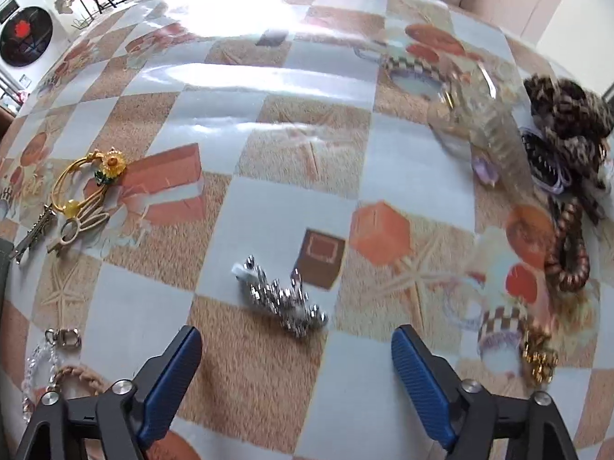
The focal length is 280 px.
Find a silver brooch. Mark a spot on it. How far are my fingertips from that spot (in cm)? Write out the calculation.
Where the fingertips would meet: pixel (298, 333), depth ~ 12.9 cm
Silver brooch: pixel (289, 305), depth ~ 12.4 cm
Ahead = object depth - fingertip depth = 12.4 - 12.9 = -0.5 cm
Right of the fingertips ~ -0.4 cm
Down from the fingertips ~ -1.4 cm
Straight-line distance = sqrt(ahead**2 + right**2 + down**2) = sqrt((-0.5)**2 + (-0.4)**2 + (-1.4)**2) = 1.5 cm
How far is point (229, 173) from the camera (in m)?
0.144
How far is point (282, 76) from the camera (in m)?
0.160
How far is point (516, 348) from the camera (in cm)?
11.0
